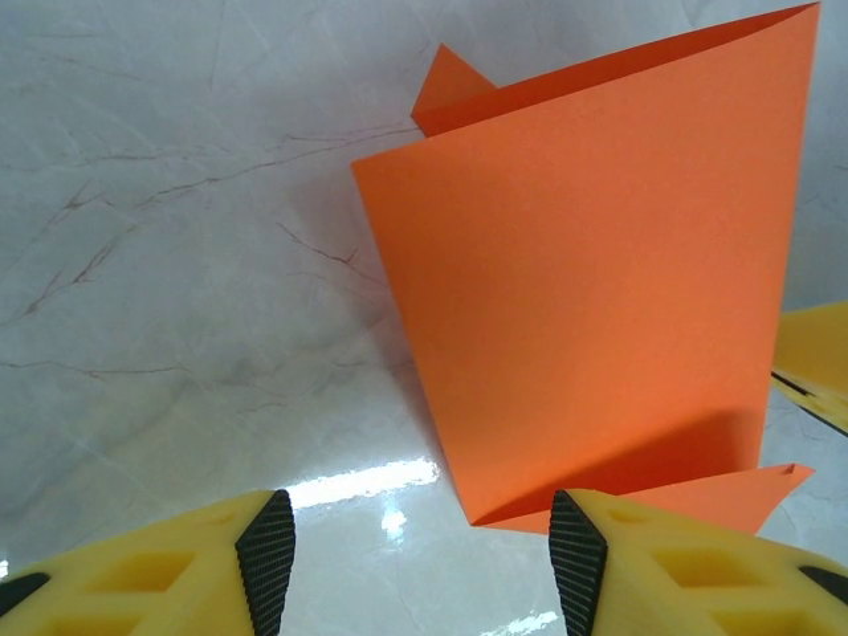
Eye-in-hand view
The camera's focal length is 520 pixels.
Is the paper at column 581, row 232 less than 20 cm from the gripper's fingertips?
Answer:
yes
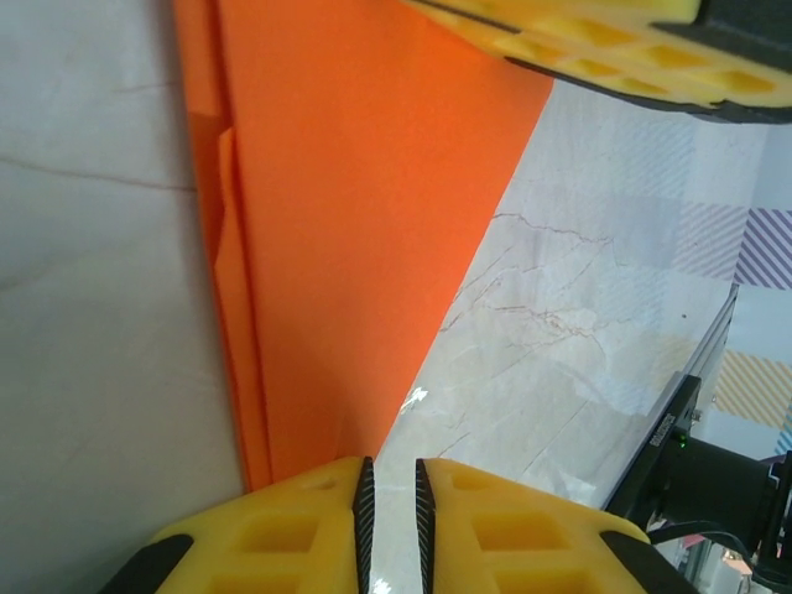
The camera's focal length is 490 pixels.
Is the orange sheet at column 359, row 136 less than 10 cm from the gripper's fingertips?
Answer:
yes
